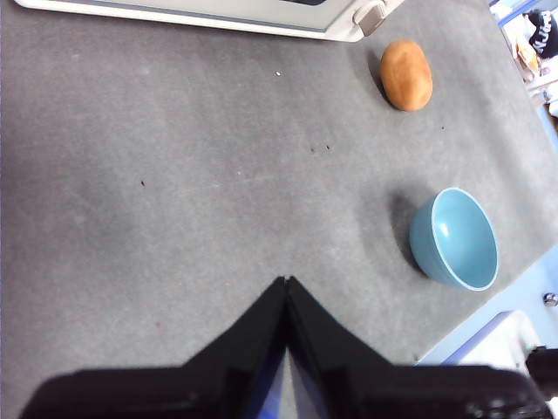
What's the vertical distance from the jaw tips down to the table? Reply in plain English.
The fingertips are 20.4cm off the table.
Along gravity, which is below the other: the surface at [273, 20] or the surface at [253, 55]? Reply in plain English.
The one that's lower is the surface at [253, 55].
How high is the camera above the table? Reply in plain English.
The camera is 30.9cm above the table.
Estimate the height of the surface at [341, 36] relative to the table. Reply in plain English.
The surface at [341, 36] is 3.6cm above the table.
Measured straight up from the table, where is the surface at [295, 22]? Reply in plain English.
The surface at [295, 22] is 4.1cm above the table.
